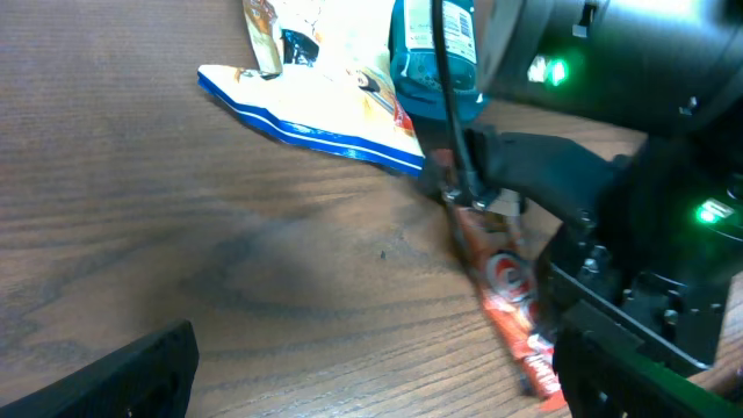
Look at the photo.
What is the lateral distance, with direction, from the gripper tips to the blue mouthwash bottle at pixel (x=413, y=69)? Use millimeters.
right: 27 millimeters
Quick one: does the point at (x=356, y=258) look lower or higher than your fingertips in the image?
higher
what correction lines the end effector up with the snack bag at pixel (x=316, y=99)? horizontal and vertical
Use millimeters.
left: 33 millimeters, then up: 34 millimeters
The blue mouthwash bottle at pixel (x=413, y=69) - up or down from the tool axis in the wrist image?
up
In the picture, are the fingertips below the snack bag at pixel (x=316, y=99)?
yes
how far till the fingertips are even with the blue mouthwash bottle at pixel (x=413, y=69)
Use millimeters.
209 millimeters
